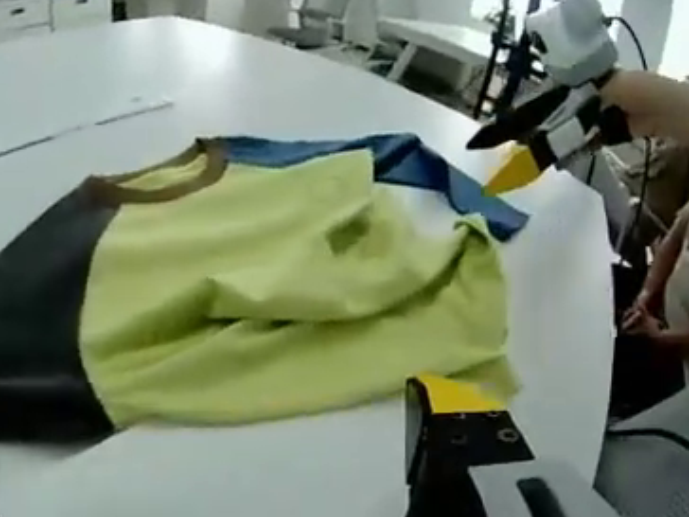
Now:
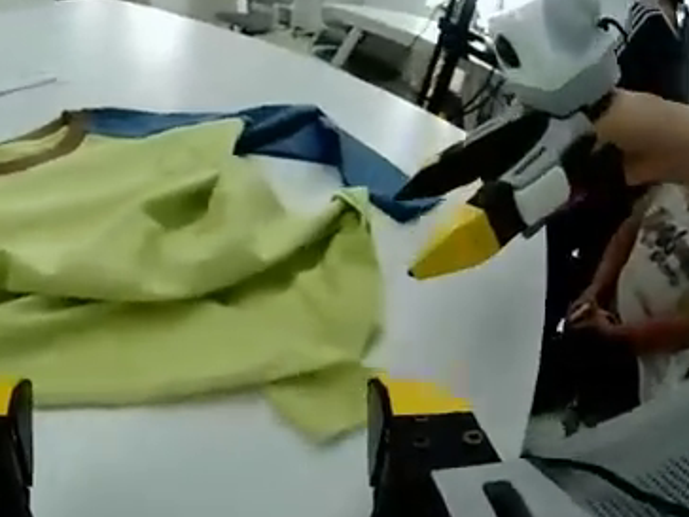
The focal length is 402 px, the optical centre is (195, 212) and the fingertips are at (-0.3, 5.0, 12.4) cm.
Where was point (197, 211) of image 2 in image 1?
[354, 236]
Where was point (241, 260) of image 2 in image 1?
[407, 280]
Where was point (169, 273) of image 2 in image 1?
[359, 294]
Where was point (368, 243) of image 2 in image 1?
[493, 261]
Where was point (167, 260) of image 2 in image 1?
[356, 283]
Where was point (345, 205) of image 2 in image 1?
[471, 230]
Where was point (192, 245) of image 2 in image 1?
[367, 268]
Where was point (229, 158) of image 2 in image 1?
[373, 187]
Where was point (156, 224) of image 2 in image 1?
[330, 250]
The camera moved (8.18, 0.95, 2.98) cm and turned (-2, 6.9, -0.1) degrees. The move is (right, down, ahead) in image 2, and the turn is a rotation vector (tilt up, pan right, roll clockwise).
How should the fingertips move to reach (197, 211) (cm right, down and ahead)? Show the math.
Same point in image 1: (354, 236)
Lens distortion: too large to triangulate
Depth ≈ 25.2 cm
Right of the camera = (x − centre x) × depth ÷ focal length = (197 − 195) × 25.2 ÷ 402 = 0.1 cm
Down from the camera = (y − centre y) × depth ÷ focal length = (211 − 212) × 25.2 ÷ 402 = -0.1 cm
Offset = (right, down, depth) − fingertips = (0.1, -0.1, 25.2) − (-0.3, 5.0, 12.4) = (0.4, -5.1, 12.8) cm
Would the fingertips close on that exact spot? no
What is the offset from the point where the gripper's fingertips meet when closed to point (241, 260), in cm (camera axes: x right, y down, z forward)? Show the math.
Same point in image 1: (407, 280)
Lens distortion: too large to triangulate
Depth ≈ 20.8 cm
Right of the camera = (x − centre x) × depth ÷ focal length = (241 − 195) × 20.8 ÷ 402 = 2.4 cm
Down from the camera = (y − centre y) × depth ÷ focal length = (260 − 212) × 20.8 ÷ 402 = 2.5 cm
Offset = (right, down, depth) − fingertips = (2.4, 2.5, 20.8) − (-0.3, 5.0, 12.4) = (2.7, -2.5, 8.4) cm
Would the fingertips close on that exact spot? no
